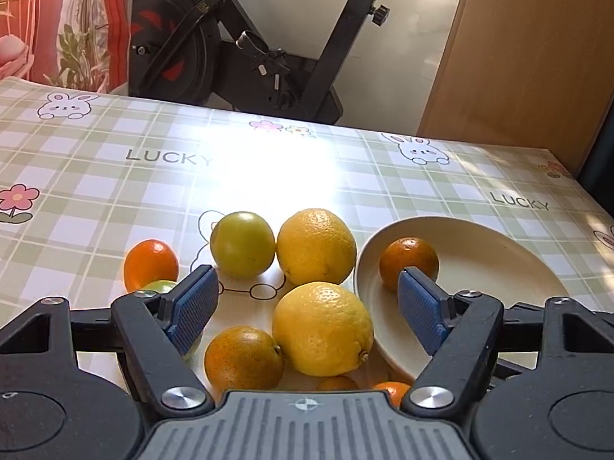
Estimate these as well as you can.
Sweeping a ruler's edge bottom-to-top across the picture, which object does it meet first, the green-yellow fruit at (243, 245) or the yellow lemon?
the yellow lemon
If I flick the small tangerine at (150, 264) sideways toward whichever left-or-right border of the image is farthest, does it go left or right?
right
If I stand where the camera is, which way do I move my hand to go from the small tangerine at (150, 264) to the green-yellow fruit at (243, 245), right or left?
right
